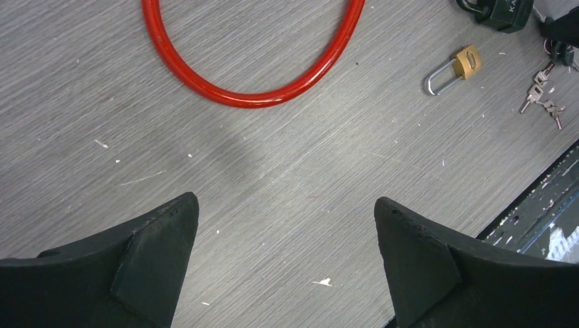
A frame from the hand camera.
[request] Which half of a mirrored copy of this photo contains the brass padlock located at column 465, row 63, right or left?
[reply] left
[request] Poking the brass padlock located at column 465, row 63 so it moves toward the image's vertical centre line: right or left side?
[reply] right
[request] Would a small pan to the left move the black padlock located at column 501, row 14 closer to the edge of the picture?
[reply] yes
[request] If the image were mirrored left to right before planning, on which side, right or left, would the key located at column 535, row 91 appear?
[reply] left
